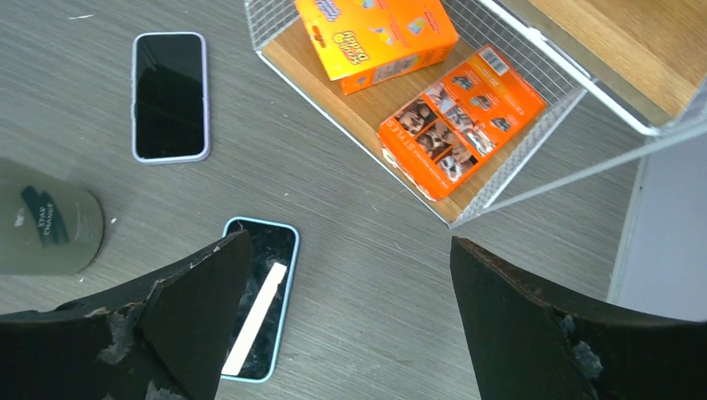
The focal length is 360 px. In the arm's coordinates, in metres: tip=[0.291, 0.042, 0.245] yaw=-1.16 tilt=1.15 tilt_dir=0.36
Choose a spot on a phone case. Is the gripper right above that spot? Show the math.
Phone case: at (198, 157)
Spot straight below the gripper: (326, 275)
Offset right in the image: about -0.137 m
Offset up in the image: about 0.119 m
Image right, in the arm's axes = (cos(yaw), sin(yaw)) = (cos(-1.16), sin(-1.16)) = (0.399, -0.917)
Image up, in the arm's axes = (-sin(yaw), cos(yaw)) = (0.917, 0.399)
Move = offset right * image right + offset up * image up = -0.137 * (0.399, -0.917) + 0.119 * (0.917, 0.399) = (0.054, 0.173) m
New position = tip + move = (0.291, 0.042) + (0.054, 0.173) = (0.345, 0.215) m
Length of the move = sqrt(0.054^2 + 0.173^2) = 0.181 m
Lined up (within 0.02 m)? 0.181 >= 0.02, so no
